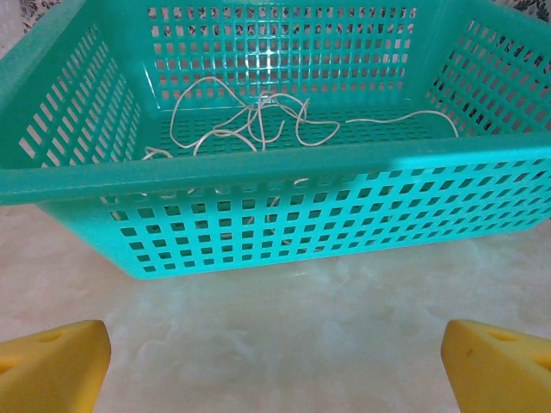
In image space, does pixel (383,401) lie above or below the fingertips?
below
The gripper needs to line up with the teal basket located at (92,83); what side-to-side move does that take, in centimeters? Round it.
12 left
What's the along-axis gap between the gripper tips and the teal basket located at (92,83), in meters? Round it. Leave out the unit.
0.17
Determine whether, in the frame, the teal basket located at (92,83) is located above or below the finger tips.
above
